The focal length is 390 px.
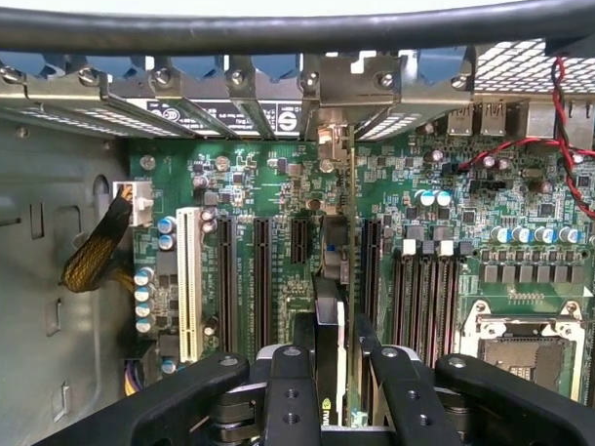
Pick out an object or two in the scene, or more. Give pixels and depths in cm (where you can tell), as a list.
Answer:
- gpu [330,318]: 14.0 cm
- CPU socket [523,343]: 22.6 cm
- black cable [285,24]

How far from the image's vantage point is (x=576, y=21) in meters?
0.064

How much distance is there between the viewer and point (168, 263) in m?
0.218

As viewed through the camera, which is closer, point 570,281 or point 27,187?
point 27,187

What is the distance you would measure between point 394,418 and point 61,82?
4.58 inches

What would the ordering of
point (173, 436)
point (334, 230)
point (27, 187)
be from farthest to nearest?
point (334, 230), point (27, 187), point (173, 436)

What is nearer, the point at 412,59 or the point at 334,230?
the point at 412,59

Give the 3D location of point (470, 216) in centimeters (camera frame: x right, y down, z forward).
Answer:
(10.0, -0.4, 21.9)

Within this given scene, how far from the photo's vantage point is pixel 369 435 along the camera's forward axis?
7.7 cm

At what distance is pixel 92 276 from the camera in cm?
15.5

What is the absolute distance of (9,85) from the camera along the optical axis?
0.103 metres

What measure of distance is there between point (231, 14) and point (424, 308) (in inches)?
7.90

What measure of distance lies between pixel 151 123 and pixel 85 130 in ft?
0.121

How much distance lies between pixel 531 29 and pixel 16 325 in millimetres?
178

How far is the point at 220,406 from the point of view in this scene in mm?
95

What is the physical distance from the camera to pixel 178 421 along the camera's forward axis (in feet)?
0.283

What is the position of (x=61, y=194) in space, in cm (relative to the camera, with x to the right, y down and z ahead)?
(-10.3, -1.2, 16.8)

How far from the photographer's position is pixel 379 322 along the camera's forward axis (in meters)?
0.225
